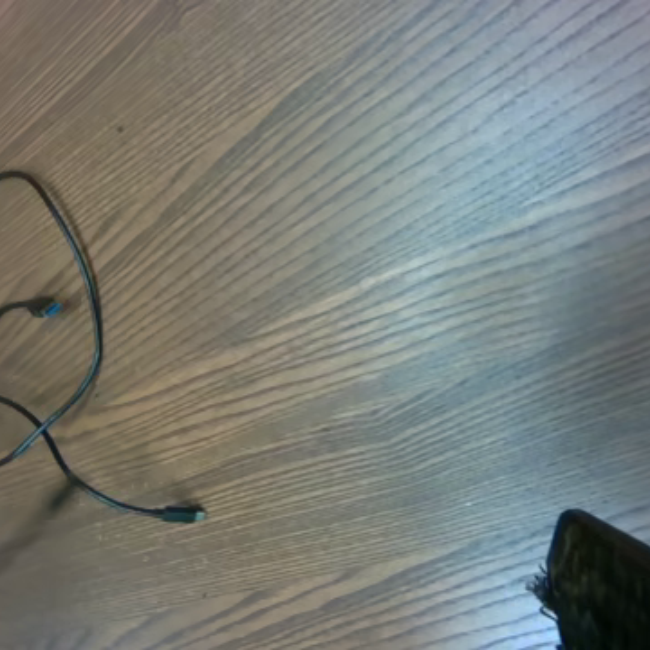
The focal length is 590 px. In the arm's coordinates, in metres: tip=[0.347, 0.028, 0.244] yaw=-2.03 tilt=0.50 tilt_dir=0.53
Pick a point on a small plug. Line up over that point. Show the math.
Small plug: at (177, 513)
Where the gripper would land: (460, 318)
Error right in the image ~ -0.188 m
Error up in the image ~ -0.159 m
Image right, in the arm's axes = (cos(yaw), sin(yaw)) = (cos(-2.03), sin(-2.03)) = (-0.443, -0.896)
Image up, in the arm's axes = (-sin(yaw), cos(yaw)) = (0.896, -0.443)
Move = error right * image right + error up * image up = -0.188 * (-0.443, -0.896) + (-0.159) * (0.896, -0.443) = (-0.059, 0.239) m
Goal = tip + move = (0.347, 0.028) + (-0.059, 0.239) = (0.288, 0.267) m
Length of the move = sqrt((-0.059)**2 + 0.239**2) = 0.246 m
Lined up already (within 0.02 m)? 0.246 >= 0.02, so no
